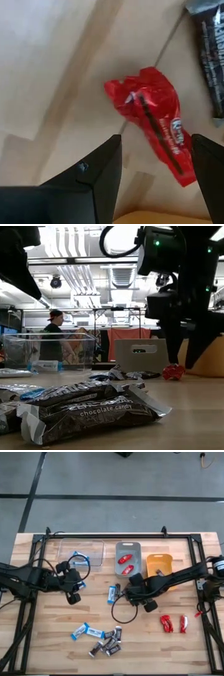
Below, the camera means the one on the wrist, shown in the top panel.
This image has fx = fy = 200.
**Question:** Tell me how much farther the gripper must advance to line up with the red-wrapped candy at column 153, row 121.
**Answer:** 0.6 cm

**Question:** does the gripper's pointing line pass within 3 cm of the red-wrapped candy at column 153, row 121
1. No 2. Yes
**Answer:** 2. Yes

